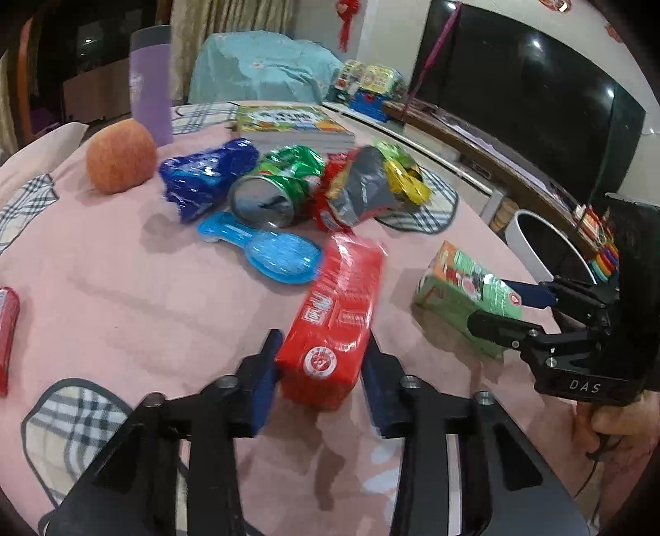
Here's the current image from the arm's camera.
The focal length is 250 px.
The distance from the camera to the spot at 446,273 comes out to 15 centimeters.
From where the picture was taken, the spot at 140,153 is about 21 centimeters away.
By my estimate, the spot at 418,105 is 113 centimeters from the camera.
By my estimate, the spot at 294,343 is 9 centimeters from the camera.
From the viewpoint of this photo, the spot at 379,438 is 11 centimeters away.
